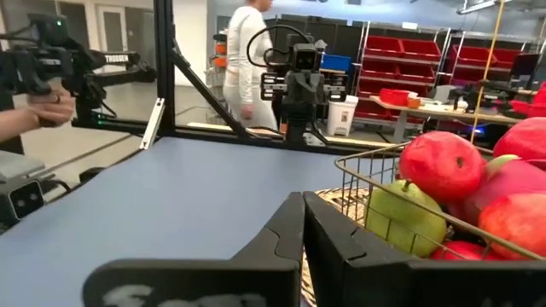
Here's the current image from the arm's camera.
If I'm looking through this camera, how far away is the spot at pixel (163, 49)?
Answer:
Close to 67.0 cm.
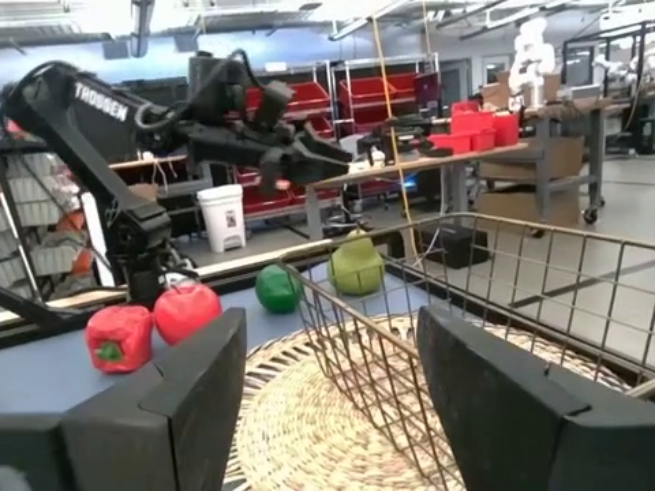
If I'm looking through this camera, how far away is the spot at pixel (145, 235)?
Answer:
Close to 61.5 cm.
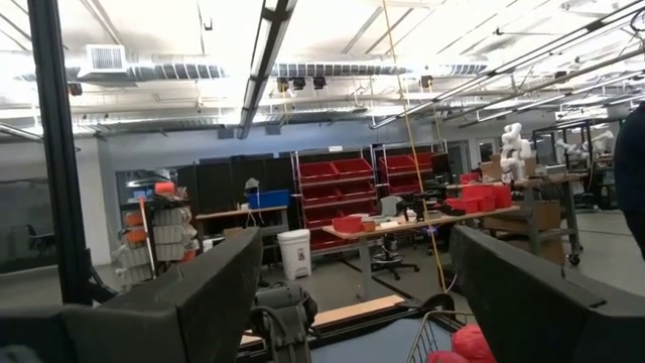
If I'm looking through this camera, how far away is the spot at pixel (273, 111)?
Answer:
Close to 499.8 cm.
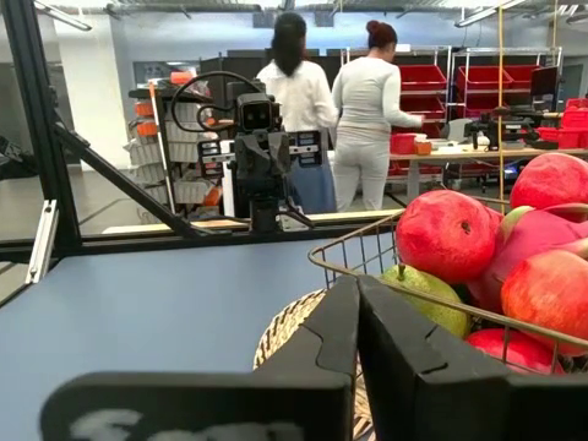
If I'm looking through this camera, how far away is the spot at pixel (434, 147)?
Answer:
Close to 256.6 cm.
